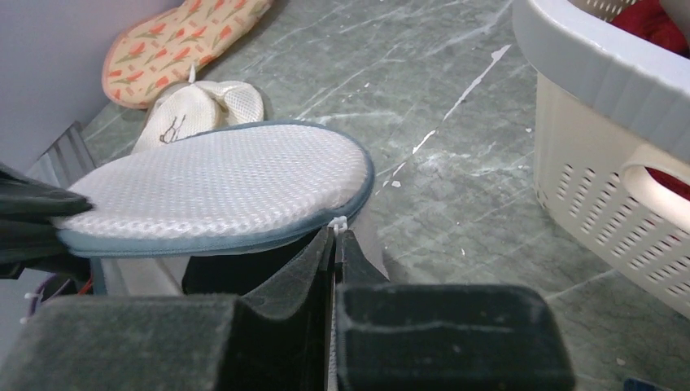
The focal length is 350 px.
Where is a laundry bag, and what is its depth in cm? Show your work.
Location: (216, 203)
Opposite edges: (59, 235), (371, 190)
Size in pixels = √((371 - 59)² + (235 - 190)²) = 315 px
Actual size ≈ 13.0 cm
Distance = focal length × actual size / size in pixels = 350 × 13.0 / 315 = 14.4 cm
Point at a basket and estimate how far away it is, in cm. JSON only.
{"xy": [612, 133], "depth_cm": 12.8}
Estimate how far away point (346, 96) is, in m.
0.394
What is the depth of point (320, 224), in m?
0.156
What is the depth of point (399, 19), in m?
0.410
